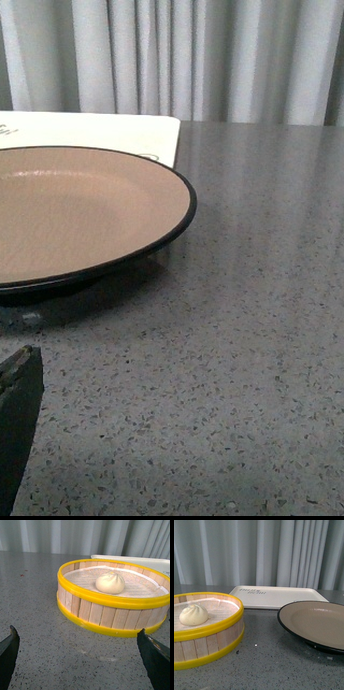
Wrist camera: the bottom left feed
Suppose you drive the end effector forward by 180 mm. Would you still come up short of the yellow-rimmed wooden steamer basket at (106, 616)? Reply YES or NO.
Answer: NO
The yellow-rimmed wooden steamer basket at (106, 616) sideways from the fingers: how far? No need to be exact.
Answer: right by 53 mm
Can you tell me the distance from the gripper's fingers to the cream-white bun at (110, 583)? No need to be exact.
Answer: 196 mm
